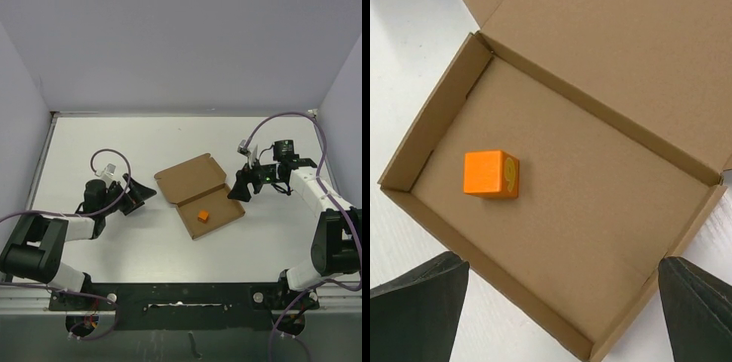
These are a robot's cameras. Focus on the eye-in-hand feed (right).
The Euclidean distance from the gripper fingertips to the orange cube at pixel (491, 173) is 0.128 m.
